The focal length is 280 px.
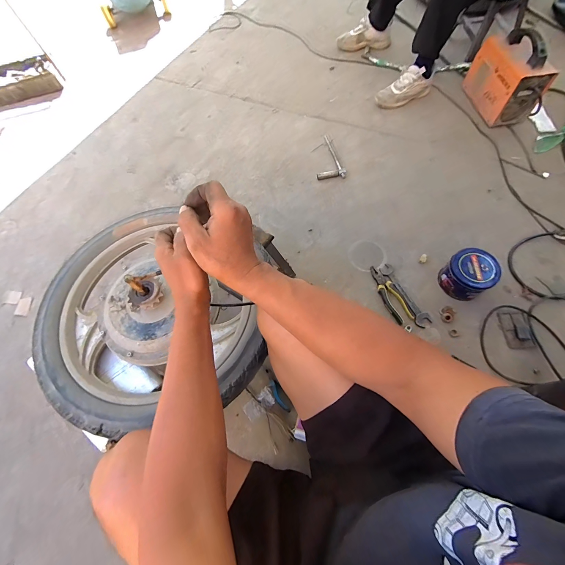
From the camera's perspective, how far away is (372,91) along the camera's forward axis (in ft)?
3.87

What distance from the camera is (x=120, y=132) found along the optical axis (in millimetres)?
1183

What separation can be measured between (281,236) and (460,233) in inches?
22.26

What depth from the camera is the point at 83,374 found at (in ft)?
1.56

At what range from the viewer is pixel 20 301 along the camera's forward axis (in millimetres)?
881

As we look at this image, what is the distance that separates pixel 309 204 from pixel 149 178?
633 millimetres

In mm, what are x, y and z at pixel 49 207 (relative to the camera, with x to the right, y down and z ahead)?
(-867, -277, 1024)

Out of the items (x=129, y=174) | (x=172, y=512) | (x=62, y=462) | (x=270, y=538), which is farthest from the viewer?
(x=129, y=174)

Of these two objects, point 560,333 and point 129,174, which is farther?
point 129,174

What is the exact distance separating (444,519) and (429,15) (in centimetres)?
130.2

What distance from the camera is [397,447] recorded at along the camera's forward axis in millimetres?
369

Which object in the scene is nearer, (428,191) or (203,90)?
(428,191)

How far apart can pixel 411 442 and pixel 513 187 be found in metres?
0.94

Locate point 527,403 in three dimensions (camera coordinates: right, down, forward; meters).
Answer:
(0.211, 0.104, 0.237)

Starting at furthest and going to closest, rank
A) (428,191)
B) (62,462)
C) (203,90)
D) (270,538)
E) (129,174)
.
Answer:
(203,90) → (129,174) → (428,191) → (62,462) → (270,538)

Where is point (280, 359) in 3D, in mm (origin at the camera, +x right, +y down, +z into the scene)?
(-3, 116, 416)

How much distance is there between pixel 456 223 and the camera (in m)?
0.91

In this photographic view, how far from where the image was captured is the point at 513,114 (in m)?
0.95

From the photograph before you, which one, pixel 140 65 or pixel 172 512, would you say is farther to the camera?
pixel 140 65

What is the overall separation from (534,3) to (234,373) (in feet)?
6.48

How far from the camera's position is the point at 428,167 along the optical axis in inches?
39.69

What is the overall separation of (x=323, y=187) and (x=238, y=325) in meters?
0.70

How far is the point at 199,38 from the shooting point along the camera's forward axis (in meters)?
1.44
